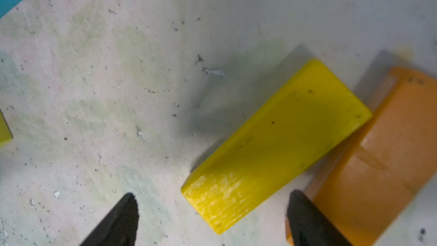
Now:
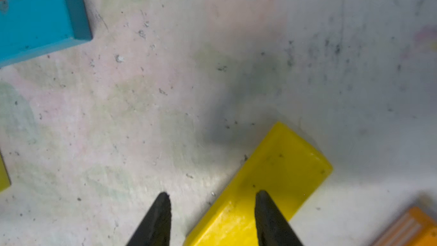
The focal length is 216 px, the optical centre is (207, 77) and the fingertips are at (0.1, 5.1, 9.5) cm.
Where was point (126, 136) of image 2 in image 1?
[91, 66]
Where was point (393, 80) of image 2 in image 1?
out of view
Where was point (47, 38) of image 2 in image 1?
out of view
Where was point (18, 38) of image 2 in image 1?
out of view
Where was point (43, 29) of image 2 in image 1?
out of view
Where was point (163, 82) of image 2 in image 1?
[110, 2]
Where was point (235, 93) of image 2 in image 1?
out of view
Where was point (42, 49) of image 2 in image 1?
out of view
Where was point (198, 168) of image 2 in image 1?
[157, 81]
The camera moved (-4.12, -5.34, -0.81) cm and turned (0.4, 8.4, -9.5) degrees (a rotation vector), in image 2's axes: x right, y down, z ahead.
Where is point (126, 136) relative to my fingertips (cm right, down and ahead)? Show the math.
In image 1: (91, 66)
Lens distortion: small
Corrected for the turn = (91, 66) rotated by (-0.4, -8.4, 9.5) degrees = (50, 43)
Disparity in y = 43 - 136 = -93 px
Pixels from centre = 43 - 77 = -34 px
Depth = (focal length · move down - pixels from centre · move ahead) / disparity = (216 · (-5.34) - (-34) · (-0.81)) / (-93) = (-1153.44 - 27.54) / (-93) = -1180.98 / (-93) = 12.7 cm
Right of the camera ≈ -4.8 cm
Down from the camera ≈ 3.3 cm
From the fingertips = (right, down, depth) - fingertips = (-4.8, 3.3, 12.7) - (0.1, 5.1, 9.5) = (-4.9, -1.8, 3.2) cm
Between the fingers? no
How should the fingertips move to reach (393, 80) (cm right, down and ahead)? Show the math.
In image 1: out of view, so can't triangulate
Estimated depth ≈ 10.6 cm
Right of the camera = (x - centre x) · depth / focal length = (393 - 207) · 10.6 / 216 = 9.1 cm
Down from the camera = (y - centre y) · depth / focal length = (80 - 77) · 10.6 / 216 = 0.1 cm
From the fingertips = (right, down, depth) - fingertips = (9.1, 0.1, 10.6) - (0.1, 5.1, 9.5) = (9.0, -5.0, 1.1) cm
Between the fingers? no
